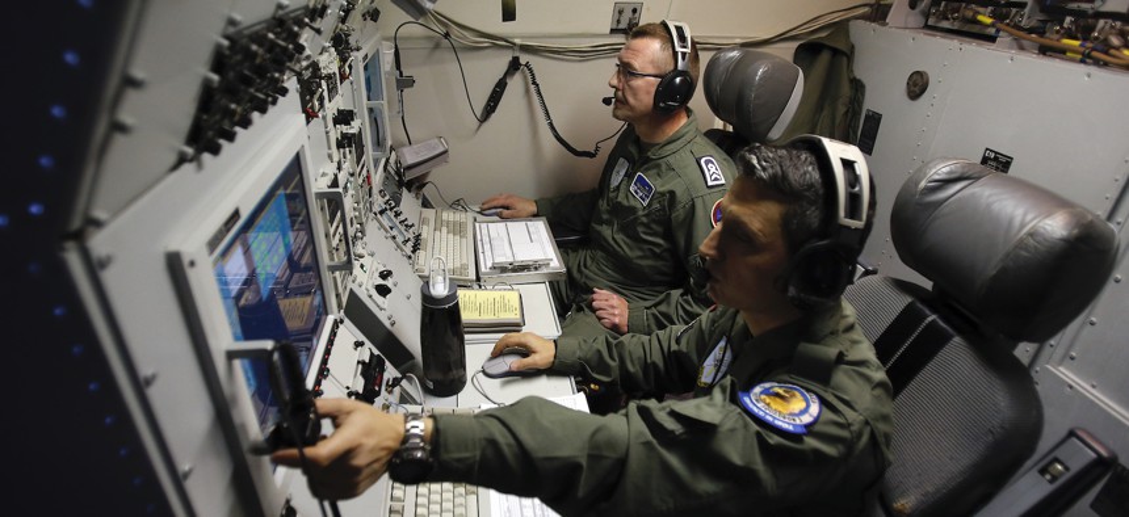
Prompt: How far back from the lens is the aviation headset at (x=836, y=223) (millimeters)?
Response: 943

Prompt: Which is nearer to the camera, would you say: the computer keyboard at (x=447, y=243) or the computer monitor at (x=272, y=284)?
Response: computer monitor

Prompt: Would you say the headset headband at (x=844, y=180) is behind the seated man wearing headset at (x=639, y=197), depth-wise, from the camera's view?
Response: no

Prompt: What's the z-distance of the spot at pixel (x=100, y=0) from the camera (millimeters)?
Response: 503

Prompt: Need to know how much deeper the spot at pixel (x=449, y=180) is than the spot at pixel (x=3, y=62). [millimeters]
Response: 1884

